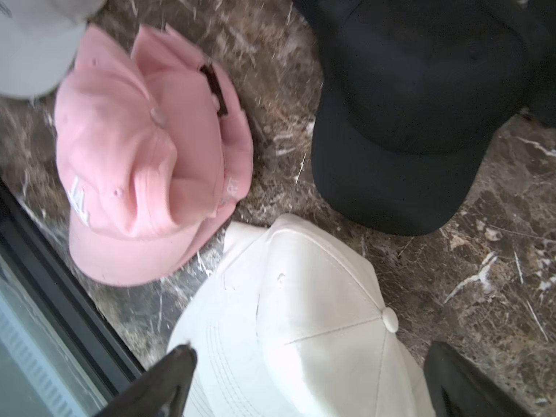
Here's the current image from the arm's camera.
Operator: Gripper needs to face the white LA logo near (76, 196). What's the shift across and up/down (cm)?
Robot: Left 19.5 centimetres / up 1.3 centimetres
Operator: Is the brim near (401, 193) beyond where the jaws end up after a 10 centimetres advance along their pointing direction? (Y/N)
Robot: Y
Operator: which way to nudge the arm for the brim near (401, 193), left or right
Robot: Right
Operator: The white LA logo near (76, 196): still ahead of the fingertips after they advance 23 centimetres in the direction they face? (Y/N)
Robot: N
